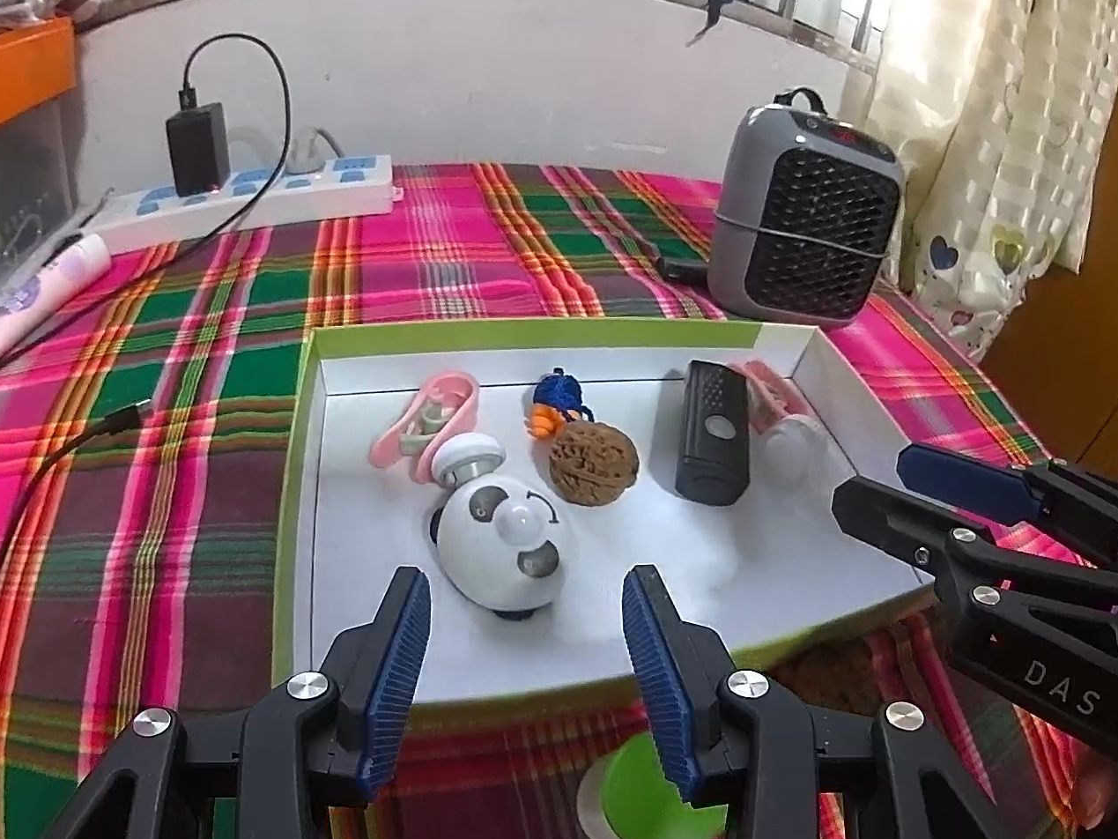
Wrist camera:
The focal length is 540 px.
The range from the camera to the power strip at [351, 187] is 340mm.
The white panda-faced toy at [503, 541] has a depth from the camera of 159mm.
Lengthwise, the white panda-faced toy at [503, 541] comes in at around 59mm.
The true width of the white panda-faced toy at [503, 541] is 38mm.
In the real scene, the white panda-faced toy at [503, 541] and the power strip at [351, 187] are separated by 301mm, point to point.
